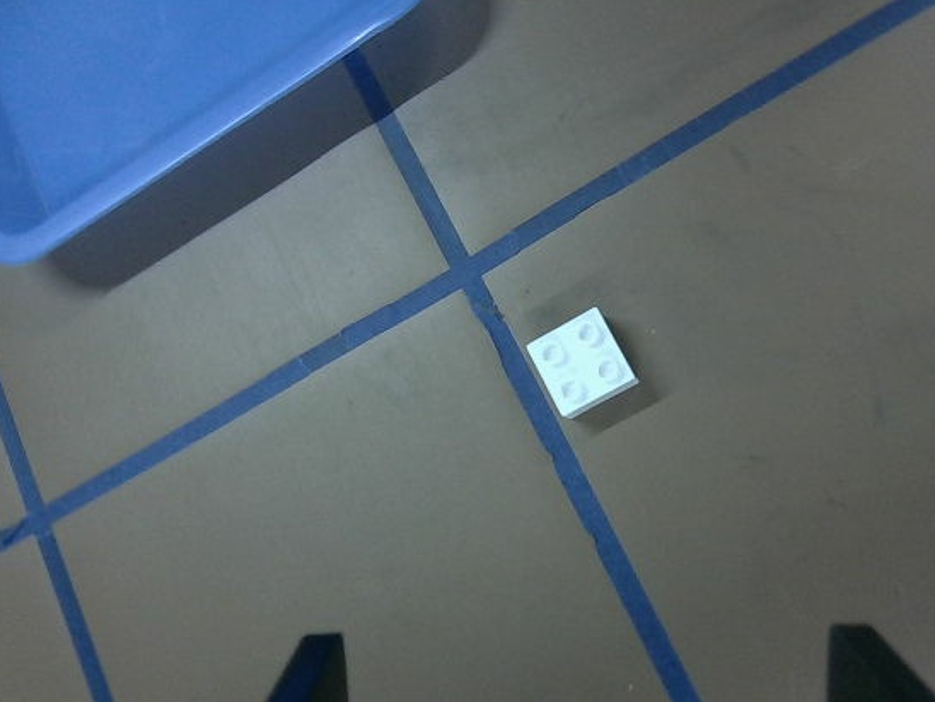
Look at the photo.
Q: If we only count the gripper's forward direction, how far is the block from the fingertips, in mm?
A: 149 mm ahead.
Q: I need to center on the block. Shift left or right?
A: Looks like right.
